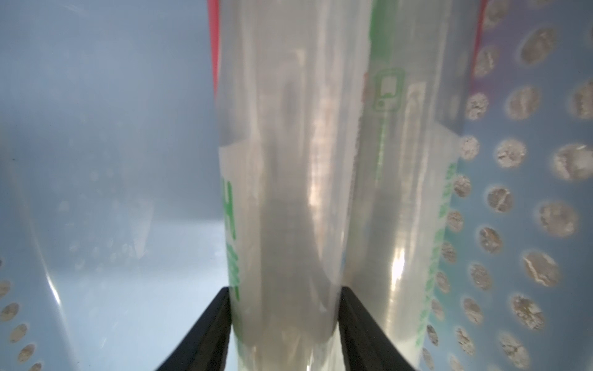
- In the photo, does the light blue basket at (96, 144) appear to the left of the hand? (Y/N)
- Y
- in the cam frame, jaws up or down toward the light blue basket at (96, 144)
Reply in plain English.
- Direction: up.
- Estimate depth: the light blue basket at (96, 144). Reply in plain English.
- Around 11.3 centimeters.
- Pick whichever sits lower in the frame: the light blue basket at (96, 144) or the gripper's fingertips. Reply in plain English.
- In the frame, the gripper's fingertips appear lower than the light blue basket at (96, 144).
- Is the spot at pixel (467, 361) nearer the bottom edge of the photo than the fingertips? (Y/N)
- Y.
